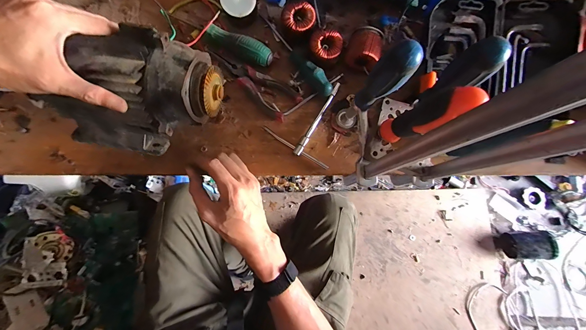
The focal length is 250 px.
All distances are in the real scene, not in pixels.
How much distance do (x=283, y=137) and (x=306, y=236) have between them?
0.830 ft

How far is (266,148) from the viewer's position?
382 mm

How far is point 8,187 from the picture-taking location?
0.908 metres

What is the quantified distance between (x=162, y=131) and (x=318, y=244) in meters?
0.366

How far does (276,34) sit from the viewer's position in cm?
41.2

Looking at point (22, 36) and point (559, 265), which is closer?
point (22, 36)

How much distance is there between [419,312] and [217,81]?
1110mm

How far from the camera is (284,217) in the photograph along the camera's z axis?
1.041m

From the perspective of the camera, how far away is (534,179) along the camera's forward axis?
1.142m

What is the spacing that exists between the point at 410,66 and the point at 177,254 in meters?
0.525

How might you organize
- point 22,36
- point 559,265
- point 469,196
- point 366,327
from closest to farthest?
point 22,36, point 366,327, point 469,196, point 559,265

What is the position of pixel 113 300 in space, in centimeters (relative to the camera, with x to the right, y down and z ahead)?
(-42.6, 32.1, 60.2)

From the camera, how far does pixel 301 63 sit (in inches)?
14.93

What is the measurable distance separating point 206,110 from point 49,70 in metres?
0.142

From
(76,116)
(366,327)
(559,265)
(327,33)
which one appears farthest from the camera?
(559,265)

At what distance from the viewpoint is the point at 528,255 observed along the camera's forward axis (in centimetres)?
100.3

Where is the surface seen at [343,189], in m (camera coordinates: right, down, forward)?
(0.220, 0.108, 1.108)

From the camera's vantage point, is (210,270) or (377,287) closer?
(210,270)

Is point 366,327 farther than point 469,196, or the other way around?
point 469,196

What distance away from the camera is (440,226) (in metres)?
1.060

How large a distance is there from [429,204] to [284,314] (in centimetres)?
94.5

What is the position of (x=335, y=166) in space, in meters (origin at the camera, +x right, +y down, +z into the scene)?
(0.064, 0.002, 0.381)

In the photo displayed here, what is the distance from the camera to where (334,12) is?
41.6cm
